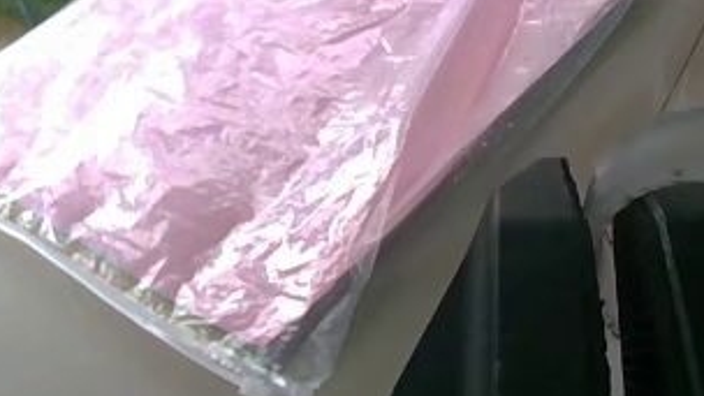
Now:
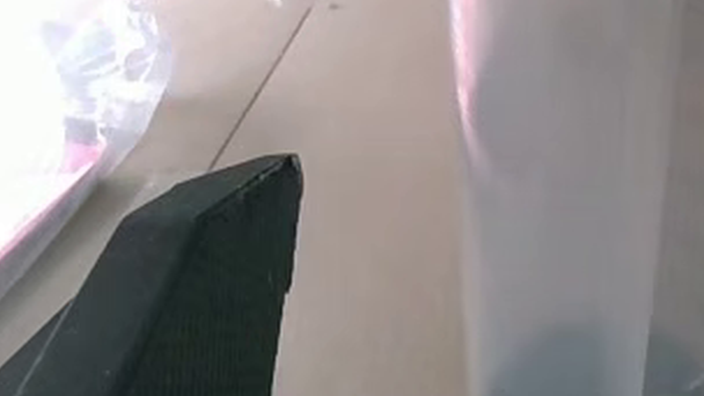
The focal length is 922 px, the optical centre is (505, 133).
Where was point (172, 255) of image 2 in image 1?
on the gripper
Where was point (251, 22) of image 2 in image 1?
out of view
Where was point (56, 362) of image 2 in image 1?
on the gripper
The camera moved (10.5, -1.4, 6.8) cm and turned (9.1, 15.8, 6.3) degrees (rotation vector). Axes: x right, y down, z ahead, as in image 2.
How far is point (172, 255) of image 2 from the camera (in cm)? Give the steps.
Match in image 1: it moves with the camera, so can't triangulate
Depth by eye ~ 7.2 cm
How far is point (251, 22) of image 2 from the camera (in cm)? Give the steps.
Match in image 1: out of view, so can't triangulate
Depth by eye ~ 54.3 cm
